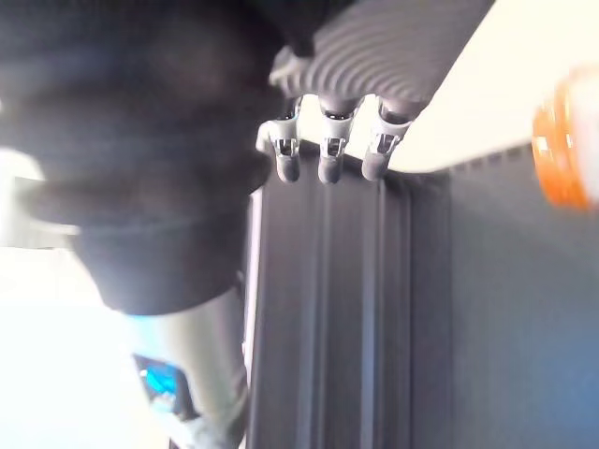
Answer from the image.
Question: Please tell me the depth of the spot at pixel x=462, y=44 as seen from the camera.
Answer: 63 mm

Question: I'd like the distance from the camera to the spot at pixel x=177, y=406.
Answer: 111 mm

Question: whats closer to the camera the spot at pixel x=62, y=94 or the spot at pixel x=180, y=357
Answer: the spot at pixel x=62, y=94

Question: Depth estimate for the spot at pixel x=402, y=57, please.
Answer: 64 mm

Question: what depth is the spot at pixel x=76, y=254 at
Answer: 68 mm

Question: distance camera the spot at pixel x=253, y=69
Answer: 50 mm

